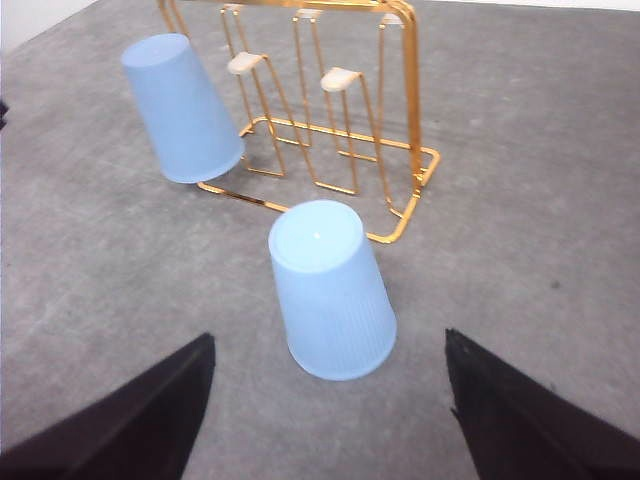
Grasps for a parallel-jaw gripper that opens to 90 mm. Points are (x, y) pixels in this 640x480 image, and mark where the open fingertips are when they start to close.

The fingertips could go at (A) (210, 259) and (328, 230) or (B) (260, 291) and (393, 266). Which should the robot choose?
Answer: B

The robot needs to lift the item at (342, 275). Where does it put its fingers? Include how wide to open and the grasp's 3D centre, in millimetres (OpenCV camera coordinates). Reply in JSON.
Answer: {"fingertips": [[262, 295], [390, 259]], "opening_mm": 81, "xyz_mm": [-1, 23, 276]}

